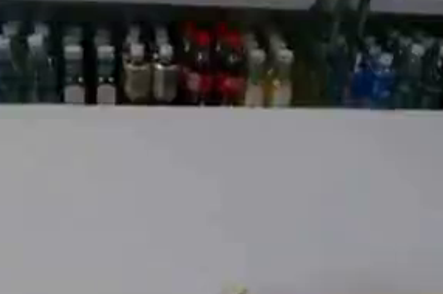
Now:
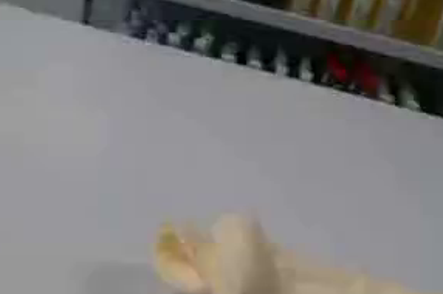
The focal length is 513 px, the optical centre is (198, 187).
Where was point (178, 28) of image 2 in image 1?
[5, 28]
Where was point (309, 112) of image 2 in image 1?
[175, 161]
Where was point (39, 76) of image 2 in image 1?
out of view
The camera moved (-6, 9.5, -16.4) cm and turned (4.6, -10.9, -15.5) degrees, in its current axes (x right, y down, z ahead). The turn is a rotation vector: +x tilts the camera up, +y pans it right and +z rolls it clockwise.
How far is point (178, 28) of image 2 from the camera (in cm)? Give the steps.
In image 1: (5, 28)
Lens distortion: small
Corrected for the turn = (5, 28) rotated by (-4.6, 10.9, 15.5) degrees = (152, 48)
Disparity in x = 152 - 178 = -26 px
Pixels from centre = 152 - 198 = -46 px
Depth = (focal length * move right - pixels from centre * move ahead) / disparity = (513 * (-6) - (-46) * (-16.4)) / (-26) = (-3078 - 754.4) / (-26) = -3832.4 / (-26) = 147.4 cm
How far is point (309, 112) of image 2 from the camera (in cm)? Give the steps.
In image 1: (175, 161)
Lens distortion: small
Corrected for the turn = (175, 161) rotated by (-4.6, 10.9, 15.5) degrees = (274, 210)
Disparity in y = 210 - 112 = 98 px
Pixels from centre = 210 - 187 = 23 px
Depth = (focal length * move down - pixels from centre * move ahead) / disparity = (513 * 9.5 - 23 * (-16.4)) / 98 = (4873.5 - (-377.2)) / 98 = 5250.7 / 98 = 53.6 cm
